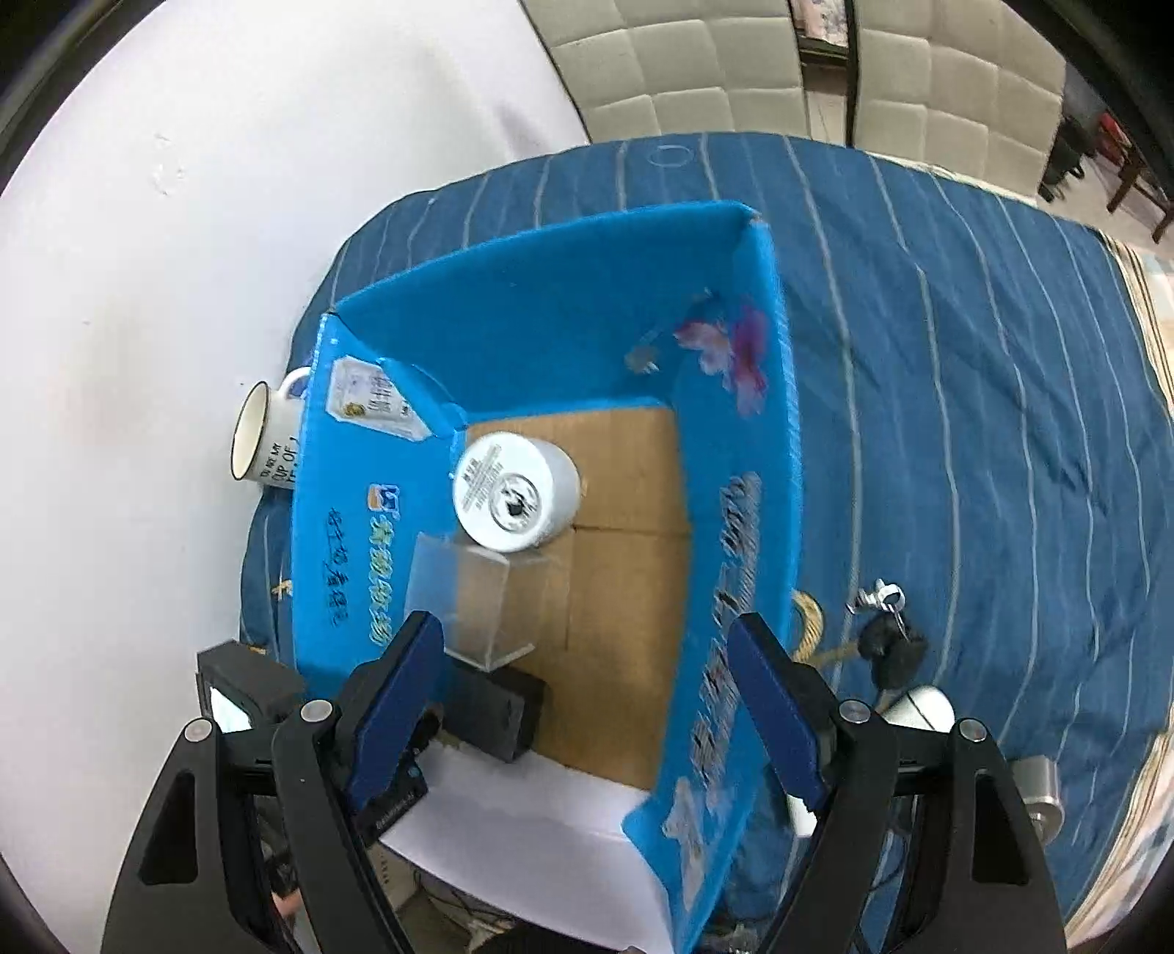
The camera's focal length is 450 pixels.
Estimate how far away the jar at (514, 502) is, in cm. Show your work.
Real size ~ 6.7 cm
Edges: (502, 552), (530, 438)
Apparent size = sqrt((530 - 502)**2 + (552 - 438)**2) = 117 px
Distance from the camera = focal length * real size / apparent size = 450 * 6.7 / 117 = 25.8 cm
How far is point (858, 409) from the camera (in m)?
0.232
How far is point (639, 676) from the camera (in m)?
0.263
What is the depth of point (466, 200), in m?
0.347
